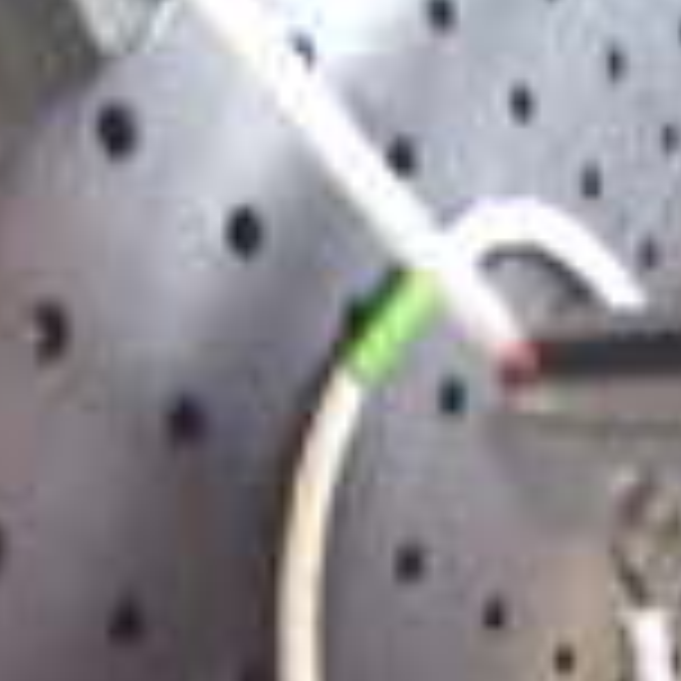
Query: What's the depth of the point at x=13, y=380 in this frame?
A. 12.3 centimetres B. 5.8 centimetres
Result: A. 12.3 centimetres
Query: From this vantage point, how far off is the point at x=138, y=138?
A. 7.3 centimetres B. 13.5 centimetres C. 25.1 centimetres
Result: B. 13.5 centimetres
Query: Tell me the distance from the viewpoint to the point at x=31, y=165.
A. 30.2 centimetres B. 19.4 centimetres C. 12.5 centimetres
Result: C. 12.5 centimetres
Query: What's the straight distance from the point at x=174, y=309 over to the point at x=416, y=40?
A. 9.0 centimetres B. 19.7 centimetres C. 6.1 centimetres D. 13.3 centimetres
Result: C. 6.1 centimetres
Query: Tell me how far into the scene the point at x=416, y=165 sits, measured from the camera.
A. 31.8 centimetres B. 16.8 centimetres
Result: B. 16.8 centimetres
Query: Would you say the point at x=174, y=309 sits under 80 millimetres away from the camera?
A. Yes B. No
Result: B. No
